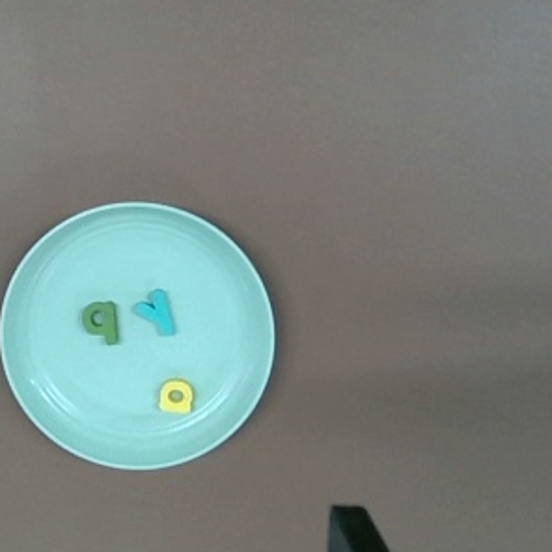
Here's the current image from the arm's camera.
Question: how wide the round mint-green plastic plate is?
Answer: about 19.8 centimetres

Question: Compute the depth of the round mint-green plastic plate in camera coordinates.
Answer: about 55.0 centimetres

